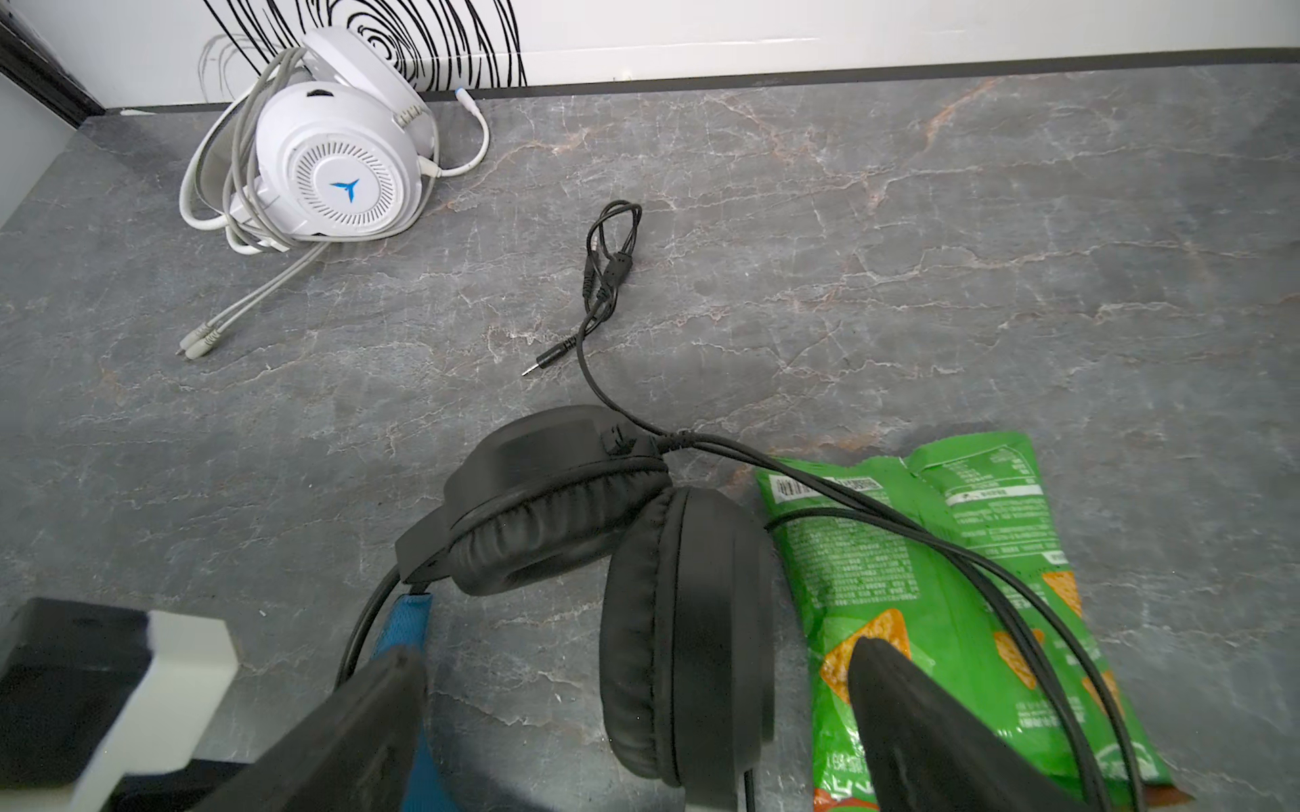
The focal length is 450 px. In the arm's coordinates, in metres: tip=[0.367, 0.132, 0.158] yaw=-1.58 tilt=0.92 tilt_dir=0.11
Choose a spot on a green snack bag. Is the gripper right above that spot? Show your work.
Green snack bag: pixel (873, 584)
Going straight down, the gripper lands at: (656, 652)
Gap right in the picture ≈ 0.086 m
Gap up in the picture ≈ 0.022 m
Picture right, in the arm's axes = (cos(yaw), sin(yaw)) = (cos(-1.58), sin(-1.58)) = (-0.009, -1.000)
Picture up, in the arm's axes = (-sin(yaw), cos(yaw)) = (1.000, -0.009)
Move = gap right × picture right + gap up × picture up = 0.086 × (-0.009, -1.000) + 0.022 × (1.000, -0.009) = (0.021, -0.086) m
Goal = tip + move = (0.367, 0.132) + (0.021, -0.086) = (0.388, 0.046) m
Length of the move = √(0.021² + (-0.086)²) = 0.089 m
Lined up (within 0.02 m)? 0.089 ≥ 0.02, so no
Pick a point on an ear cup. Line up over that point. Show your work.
Ear cup: pixel (652, 570)
Going straight down, the gripper lands at: (656, 652)
Gap right in the picture ≈ -0.001 m
Gap up in the picture ≈ 0.023 m
Picture right, in the arm's axes = (cos(yaw), sin(yaw)) = (cos(-1.58), sin(-1.58)) = (-0.009, -1.000)
Picture up, in the arm's axes = (-sin(yaw), cos(yaw)) = (1.000, -0.009)
Move = gap right × picture right + gap up × picture up = -0.001 × (-0.009, -1.000) + 0.023 × (1.000, -0.009) = (0.023, 0.001) m
Goal = tip + move = (0.367, 0.132) + (0.023, 0.001) = (0.390, 0.133) m
Length of the move = √(0.023² + 0.001²) = 0.023 m
Lined up already (within 0.02 m)? 0.023 ≥ 0.02, so no
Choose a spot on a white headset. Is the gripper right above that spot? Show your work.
White headset: pixel (318, 150)
Going straight down, the gripper lands at: (656, 652)
Gap right in the picture ≈ -0.218 m
Gap up in the picture ≈ 0.275 m
Picture right, in the arm's axes = (cos(yaw), sin(yaw)) = (cos(-1.58), sin(-1.58)) = (-0.009, -1.000)
Picture up, in the arm's axes = (-sin(yaw), cos(yaw)) = (1.000, -0.009)
Move = gap right × picture right + gap up × picture up = -0.218 × (-0.009, -1.000) + 0.275 × (1.000, -0.009) = (0.277, 0.216) m
Goal = tip + move = (0.367, 0.132) + (0.277, 0.216) = (0.644, 0.348) m
Length of the move = √(0.277² + 0.216²) = 0.351 m
Lined up (within 0.02 m)? 0.351 ≥ 0.02, so no
